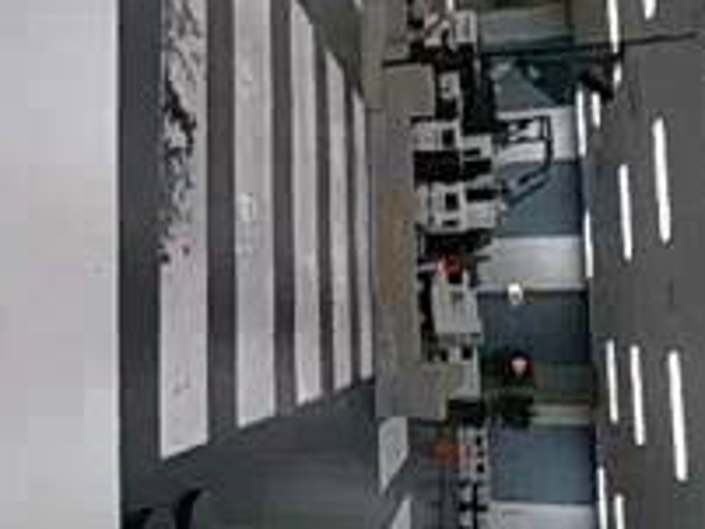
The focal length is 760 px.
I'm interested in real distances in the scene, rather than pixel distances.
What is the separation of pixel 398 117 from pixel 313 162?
9.974ft

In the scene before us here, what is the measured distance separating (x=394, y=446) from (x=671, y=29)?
15.258 feet

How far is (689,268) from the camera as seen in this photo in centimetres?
752.2

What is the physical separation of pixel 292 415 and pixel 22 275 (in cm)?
354.3

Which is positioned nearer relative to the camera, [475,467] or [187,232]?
[187,232]

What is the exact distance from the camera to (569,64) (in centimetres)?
634.8

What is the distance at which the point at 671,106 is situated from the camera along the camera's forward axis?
789.2 centimetres

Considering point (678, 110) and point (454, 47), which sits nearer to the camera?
point (678, 110)

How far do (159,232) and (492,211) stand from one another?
311.34 inches

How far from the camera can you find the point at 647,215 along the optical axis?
30.224 feet

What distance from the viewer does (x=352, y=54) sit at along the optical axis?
6.049 m

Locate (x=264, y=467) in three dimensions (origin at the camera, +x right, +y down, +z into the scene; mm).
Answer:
(-400, 908, 3407)

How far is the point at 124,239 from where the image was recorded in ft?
7.004

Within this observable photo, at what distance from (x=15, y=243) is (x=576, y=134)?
556.41 inches

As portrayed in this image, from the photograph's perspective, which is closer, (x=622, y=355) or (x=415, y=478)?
(x=415, y=478)

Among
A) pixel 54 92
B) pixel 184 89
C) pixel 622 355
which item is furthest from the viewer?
pixel 622 355

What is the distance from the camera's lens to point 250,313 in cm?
328.1

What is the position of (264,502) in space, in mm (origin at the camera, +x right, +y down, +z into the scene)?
(-398, 1059, 3391)

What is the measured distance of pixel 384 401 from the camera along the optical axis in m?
6.536

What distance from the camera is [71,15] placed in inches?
19.41

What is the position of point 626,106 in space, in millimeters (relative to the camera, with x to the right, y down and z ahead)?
(3327, -1975, 10094)

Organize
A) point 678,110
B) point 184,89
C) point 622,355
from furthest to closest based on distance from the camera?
point 622,355
point 678,110
point 184,89

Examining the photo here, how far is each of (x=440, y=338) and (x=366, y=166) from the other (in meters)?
3.515
